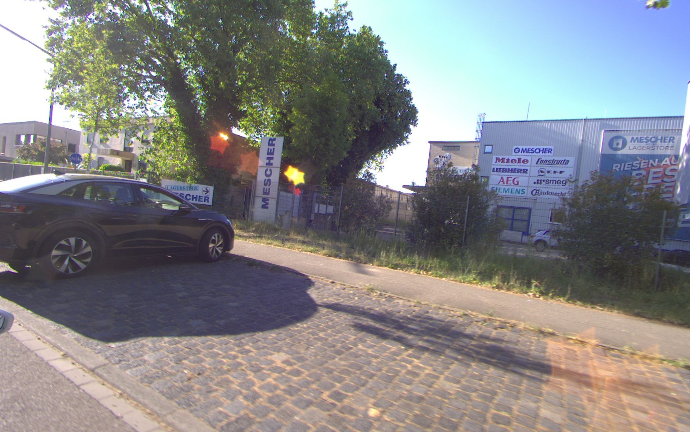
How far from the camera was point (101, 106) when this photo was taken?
892cm

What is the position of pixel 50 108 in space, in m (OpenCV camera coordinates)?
(-17.39, -6.64, 20.85)

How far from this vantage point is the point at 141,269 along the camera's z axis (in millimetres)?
6736

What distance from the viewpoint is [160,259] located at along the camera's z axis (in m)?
7.73

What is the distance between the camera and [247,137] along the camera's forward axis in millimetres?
33160

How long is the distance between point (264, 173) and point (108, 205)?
11186 millimetres

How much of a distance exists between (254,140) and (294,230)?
16767 millimetres

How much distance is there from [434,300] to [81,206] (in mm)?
6051

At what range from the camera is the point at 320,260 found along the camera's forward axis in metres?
9.44

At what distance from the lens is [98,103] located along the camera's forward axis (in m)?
8.56

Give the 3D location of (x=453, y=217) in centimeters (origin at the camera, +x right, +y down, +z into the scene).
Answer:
(371, -26, 1232)

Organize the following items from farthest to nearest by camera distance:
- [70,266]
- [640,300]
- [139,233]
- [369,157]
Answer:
1. [369,157]
2. [640,300]
3. [139,233]
4. [70,266]

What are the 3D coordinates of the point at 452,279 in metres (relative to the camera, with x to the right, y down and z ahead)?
(2.56, 1.25, 8.51)

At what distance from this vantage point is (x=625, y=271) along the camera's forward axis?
9.76 metres

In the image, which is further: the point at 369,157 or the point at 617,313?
the point at 369,157

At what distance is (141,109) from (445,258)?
24.1m

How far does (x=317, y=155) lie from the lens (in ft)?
53.8

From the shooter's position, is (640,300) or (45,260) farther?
(640,300)

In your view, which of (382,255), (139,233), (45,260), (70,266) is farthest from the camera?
(382,255)

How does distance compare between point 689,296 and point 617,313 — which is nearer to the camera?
point 617,313

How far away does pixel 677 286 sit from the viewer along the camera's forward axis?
916cm

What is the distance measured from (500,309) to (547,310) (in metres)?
1.09

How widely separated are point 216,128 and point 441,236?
18505 millimetres
